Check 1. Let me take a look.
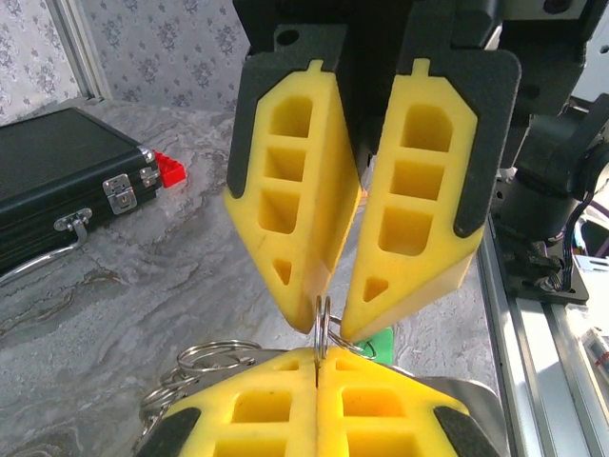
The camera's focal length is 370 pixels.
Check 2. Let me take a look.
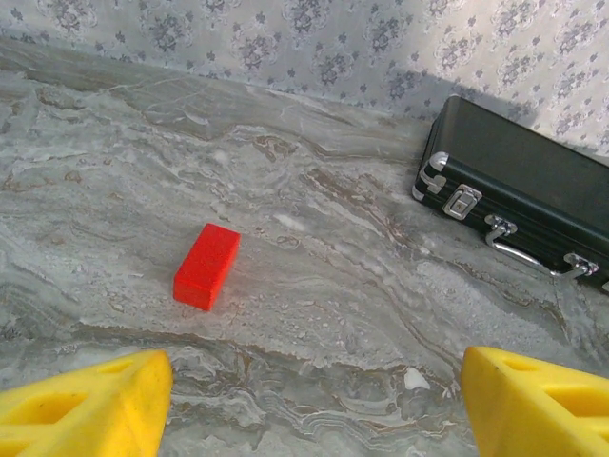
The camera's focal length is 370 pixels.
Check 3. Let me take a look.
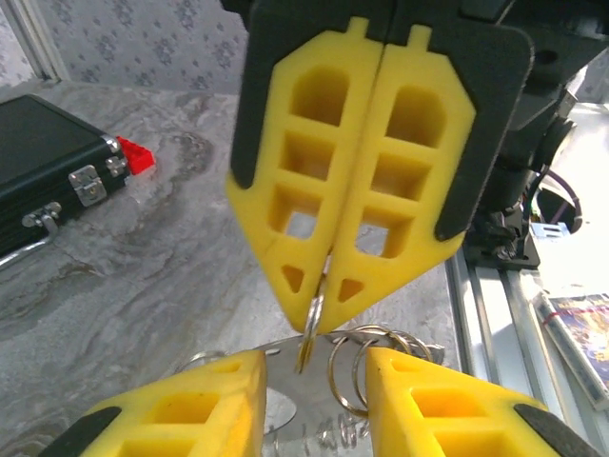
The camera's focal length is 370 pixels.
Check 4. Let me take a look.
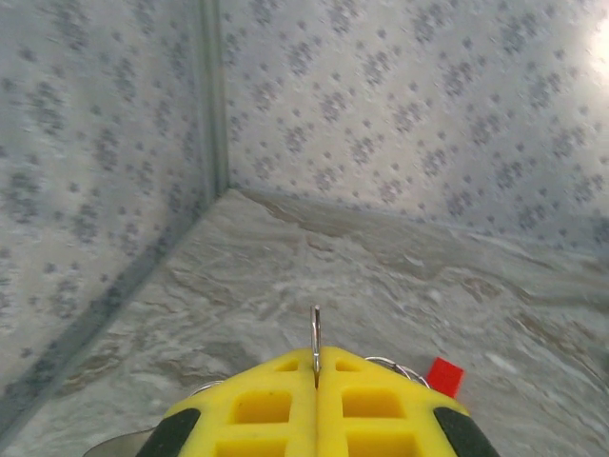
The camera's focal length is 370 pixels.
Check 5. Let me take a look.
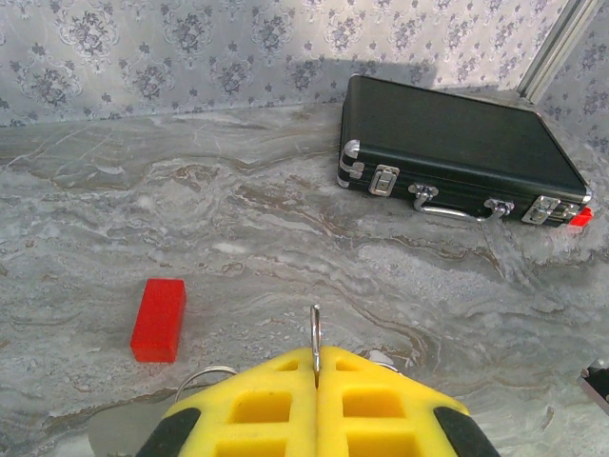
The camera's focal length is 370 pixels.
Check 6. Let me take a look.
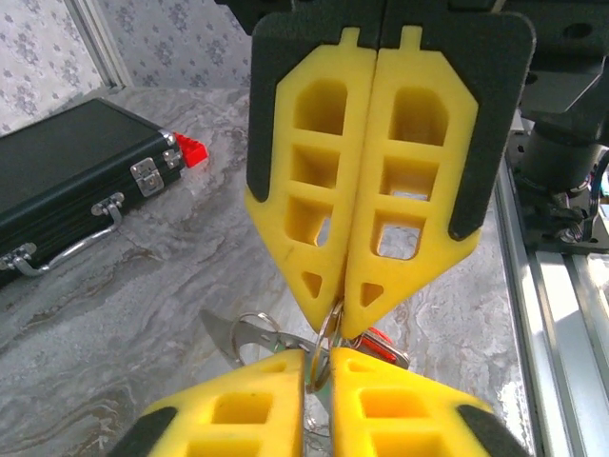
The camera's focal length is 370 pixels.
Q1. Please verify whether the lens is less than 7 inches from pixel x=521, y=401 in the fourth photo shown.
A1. no

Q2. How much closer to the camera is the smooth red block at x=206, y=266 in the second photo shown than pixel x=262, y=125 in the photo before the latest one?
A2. 10.5 inches

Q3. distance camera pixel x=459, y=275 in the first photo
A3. 3.3 inches

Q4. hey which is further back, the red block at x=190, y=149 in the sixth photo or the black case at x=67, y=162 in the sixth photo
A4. the red block

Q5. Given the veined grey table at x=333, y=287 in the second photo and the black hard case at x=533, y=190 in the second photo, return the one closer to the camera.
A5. the veined grey table

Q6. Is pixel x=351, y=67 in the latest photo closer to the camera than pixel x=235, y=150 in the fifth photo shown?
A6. yes

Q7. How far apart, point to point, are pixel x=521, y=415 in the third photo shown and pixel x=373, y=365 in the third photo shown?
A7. 1.2 inches

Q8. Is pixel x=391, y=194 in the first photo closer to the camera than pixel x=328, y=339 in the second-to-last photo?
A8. yes

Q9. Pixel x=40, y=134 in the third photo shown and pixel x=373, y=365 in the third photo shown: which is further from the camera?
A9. pixel x=40, y=134 in the third photo shown

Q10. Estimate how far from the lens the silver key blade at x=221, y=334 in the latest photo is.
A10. 12.1 inches

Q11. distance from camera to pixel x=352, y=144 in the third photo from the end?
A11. 24.4 inches

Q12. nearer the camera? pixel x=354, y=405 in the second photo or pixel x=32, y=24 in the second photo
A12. pixel x=354, y=405 in the second photo

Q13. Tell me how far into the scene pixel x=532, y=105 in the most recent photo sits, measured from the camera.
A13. 4.4 inches

